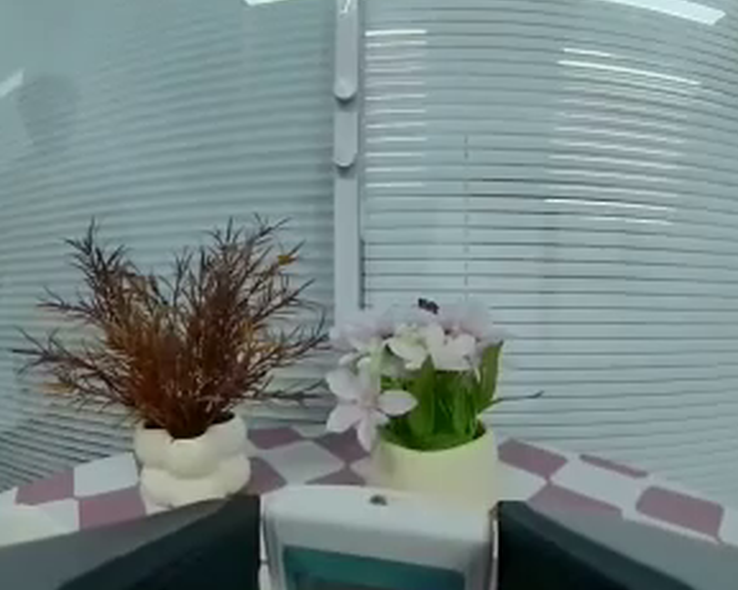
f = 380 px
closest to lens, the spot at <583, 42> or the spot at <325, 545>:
the spot at <325, 545>
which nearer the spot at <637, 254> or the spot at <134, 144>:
the spot at <637, 254>
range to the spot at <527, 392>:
52 cm
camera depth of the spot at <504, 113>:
49 cm
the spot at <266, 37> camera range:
53 cm
